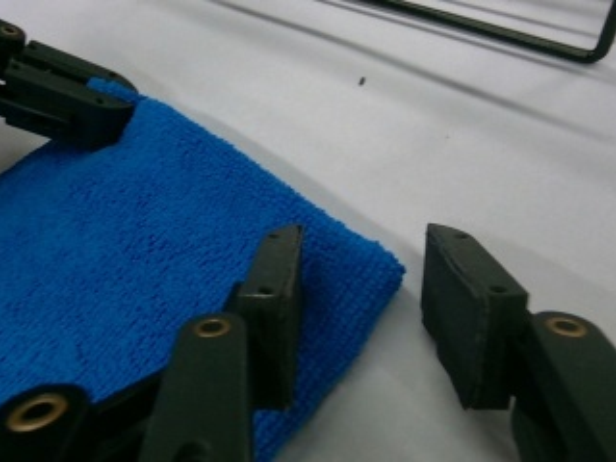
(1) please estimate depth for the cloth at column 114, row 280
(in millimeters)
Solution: about 115mm
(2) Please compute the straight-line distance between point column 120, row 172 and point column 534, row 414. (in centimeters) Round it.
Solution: about 15cm
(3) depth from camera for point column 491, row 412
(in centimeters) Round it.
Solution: about 9cm
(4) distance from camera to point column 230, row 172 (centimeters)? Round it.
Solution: about 13cm
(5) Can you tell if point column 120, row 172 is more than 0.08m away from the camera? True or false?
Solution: true
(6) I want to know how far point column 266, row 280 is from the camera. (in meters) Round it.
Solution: about 0.07m
